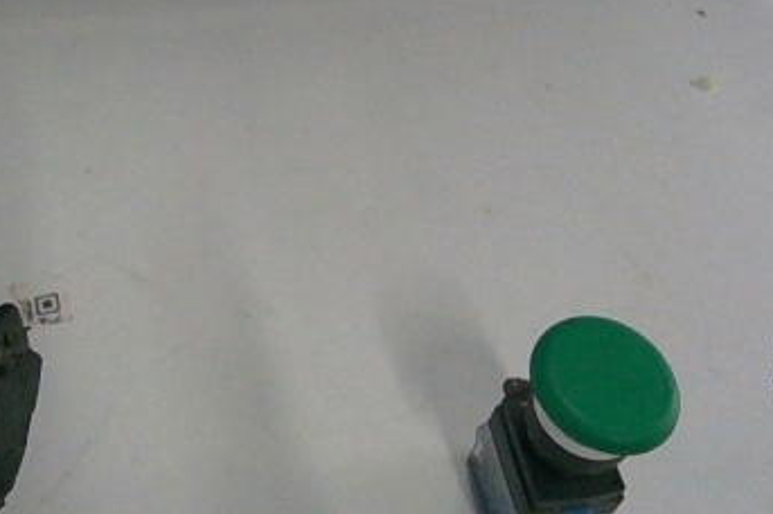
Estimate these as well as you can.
Q: Can you tell how far the green button is from the camera?
A: Looks like 8.5 in.
Q: Let's figure out how wide the green button is.
A: Around 1.4 in across.
